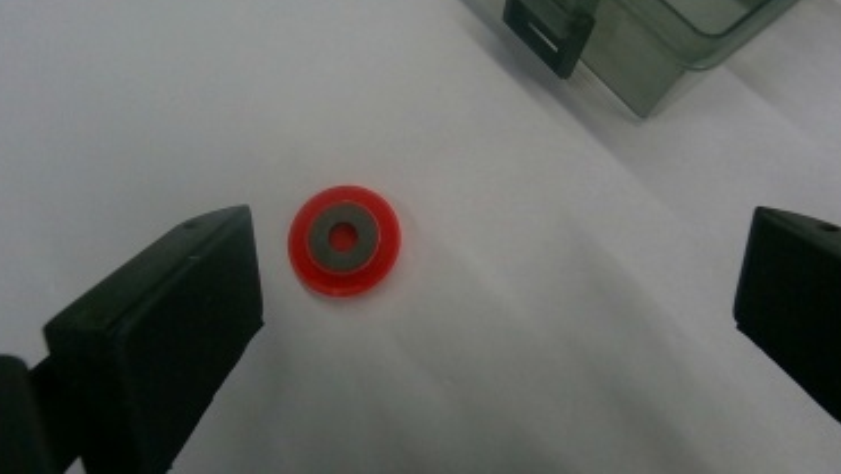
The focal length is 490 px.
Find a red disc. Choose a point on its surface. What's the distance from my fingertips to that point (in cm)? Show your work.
Where the fingertips would meet: at (487, 230), depth: about 11.2 cm
Red disc: at (343, 232), depth: about 12.8 cm
Forward = object depth - fingertip depth = 12.8 - 11.2 = 1.6 cm
Right of the fingertips: about -3.6 cm
Down from the fingertips: about 0.2 cm
Total distance = sqrt(forward^2 + right^2 + down^2) = sqrt(1.6^2 + (-3.6)^2 + 0.2^2) = 3.9 cm
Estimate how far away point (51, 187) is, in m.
0.141
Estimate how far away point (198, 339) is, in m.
0.072
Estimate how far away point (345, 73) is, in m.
0.150
